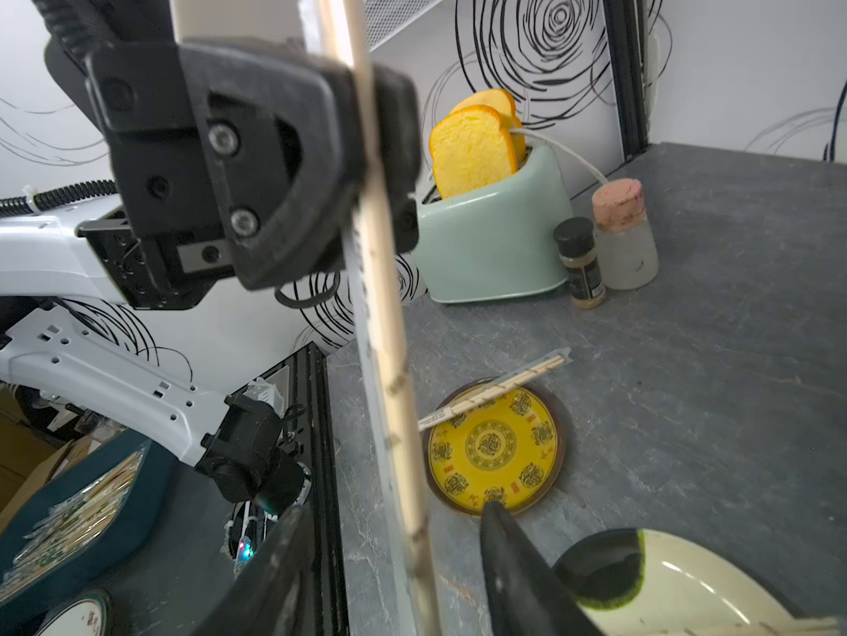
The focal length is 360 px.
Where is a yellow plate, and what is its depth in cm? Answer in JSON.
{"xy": [494, 451], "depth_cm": 37.2}
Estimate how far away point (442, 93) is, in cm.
58.5
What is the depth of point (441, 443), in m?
0.407
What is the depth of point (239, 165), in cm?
9.7
